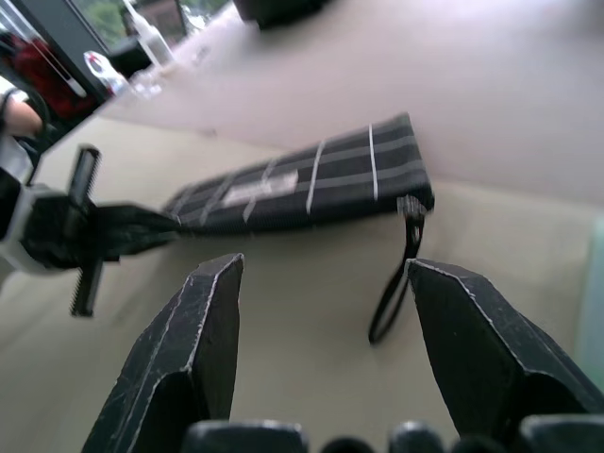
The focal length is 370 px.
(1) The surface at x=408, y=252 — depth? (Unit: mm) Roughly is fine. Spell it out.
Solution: Two hundred nine millimetres.
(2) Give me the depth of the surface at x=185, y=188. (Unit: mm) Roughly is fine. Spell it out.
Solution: Three hundred forty-three millimetres.
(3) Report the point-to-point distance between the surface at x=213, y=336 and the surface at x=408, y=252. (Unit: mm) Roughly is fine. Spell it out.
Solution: One hundred sixty millimetres.
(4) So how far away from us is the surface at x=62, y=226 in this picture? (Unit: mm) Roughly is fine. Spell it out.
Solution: Two hundred forty-one millimetres.
